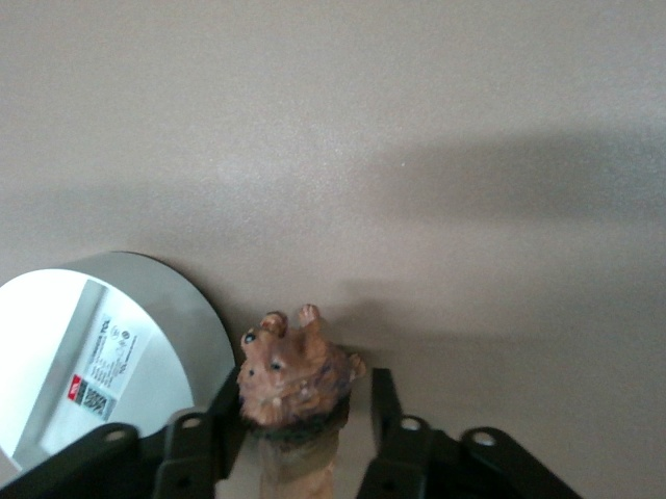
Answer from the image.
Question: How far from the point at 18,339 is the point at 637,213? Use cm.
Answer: That's roughly 25.9 cm.

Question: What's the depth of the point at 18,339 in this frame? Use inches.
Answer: Estimated at 7.0 in.

